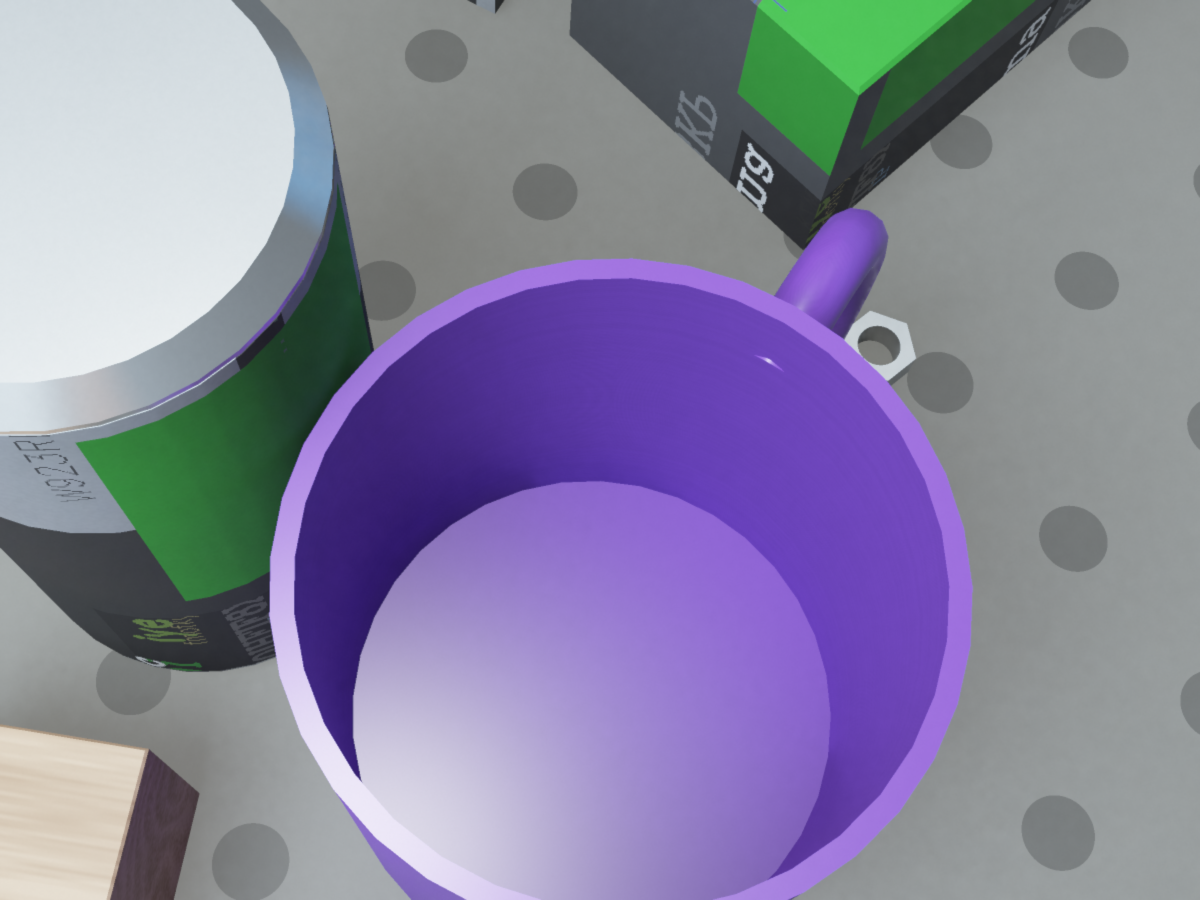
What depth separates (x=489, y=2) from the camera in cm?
33.3

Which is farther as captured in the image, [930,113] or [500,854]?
[930,113]

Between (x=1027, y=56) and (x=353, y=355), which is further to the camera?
(x=1027, y=56)

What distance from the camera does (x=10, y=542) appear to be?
0.222 meters

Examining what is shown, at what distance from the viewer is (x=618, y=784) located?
27.7 centimetres

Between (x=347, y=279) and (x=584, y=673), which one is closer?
(x=347, y=279)

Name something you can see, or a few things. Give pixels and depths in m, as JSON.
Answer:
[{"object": "mug", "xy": [624, 585], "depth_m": 0.290}]

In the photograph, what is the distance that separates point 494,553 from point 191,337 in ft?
0.400

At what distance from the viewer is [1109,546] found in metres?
0.301

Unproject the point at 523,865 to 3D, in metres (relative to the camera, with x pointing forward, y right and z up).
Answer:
(0.271, -0.013, -0.070)

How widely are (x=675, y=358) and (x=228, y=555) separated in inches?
2.82

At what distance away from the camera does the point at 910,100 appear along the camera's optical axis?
29.5 centimetres

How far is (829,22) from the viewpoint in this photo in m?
0.272

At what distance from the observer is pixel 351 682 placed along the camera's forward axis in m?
0.275

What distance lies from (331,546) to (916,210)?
15.3 cm

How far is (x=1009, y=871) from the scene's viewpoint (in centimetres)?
27.9

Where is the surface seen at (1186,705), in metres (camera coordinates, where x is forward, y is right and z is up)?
(0.291, 0.106, -0.046)

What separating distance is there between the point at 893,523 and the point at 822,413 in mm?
19
